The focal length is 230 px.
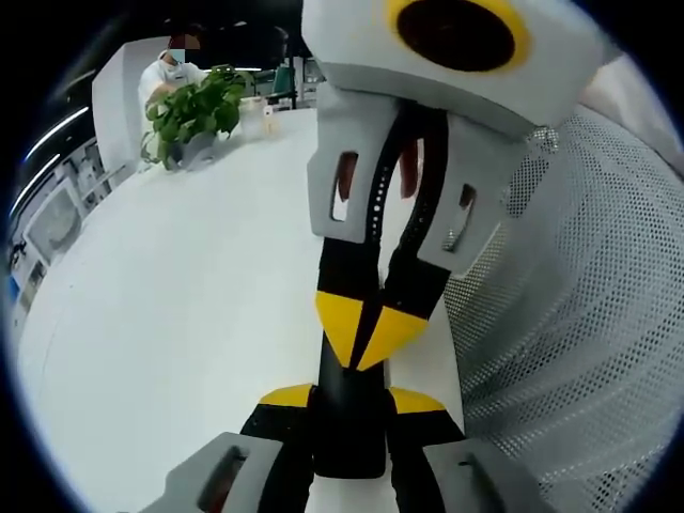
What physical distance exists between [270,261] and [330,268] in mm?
126

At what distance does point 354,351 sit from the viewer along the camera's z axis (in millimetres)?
106

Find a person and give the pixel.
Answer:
(166,73)

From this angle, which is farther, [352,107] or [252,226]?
[252,226]

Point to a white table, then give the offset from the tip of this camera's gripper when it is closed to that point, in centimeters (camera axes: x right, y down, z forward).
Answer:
(192, 321), offset (-12.8, -1.5, 2.3)

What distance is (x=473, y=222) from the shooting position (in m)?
0.075

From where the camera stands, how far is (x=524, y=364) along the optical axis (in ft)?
0.574

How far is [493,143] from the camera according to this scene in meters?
0.060

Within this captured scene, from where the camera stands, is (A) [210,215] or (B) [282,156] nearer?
(A) [210,215]

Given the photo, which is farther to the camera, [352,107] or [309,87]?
[309,87]

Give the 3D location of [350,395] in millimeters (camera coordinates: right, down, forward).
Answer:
(-2, 63, 109)

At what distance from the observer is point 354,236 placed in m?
0.084

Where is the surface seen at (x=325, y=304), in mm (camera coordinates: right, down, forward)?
(-12, 11, 94)

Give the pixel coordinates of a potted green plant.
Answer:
[198, 107]

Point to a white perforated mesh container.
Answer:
[577,321]

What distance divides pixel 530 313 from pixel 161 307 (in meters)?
0.363

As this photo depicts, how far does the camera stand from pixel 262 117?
460 millimetres

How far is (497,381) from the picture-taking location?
0.689 feet

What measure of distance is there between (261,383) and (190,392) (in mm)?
56

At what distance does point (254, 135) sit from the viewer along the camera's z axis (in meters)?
0.501

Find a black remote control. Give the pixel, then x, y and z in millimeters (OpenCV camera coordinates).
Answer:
[347, 428], at (-3, 74, 93)

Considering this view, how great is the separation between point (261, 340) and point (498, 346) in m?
0.252
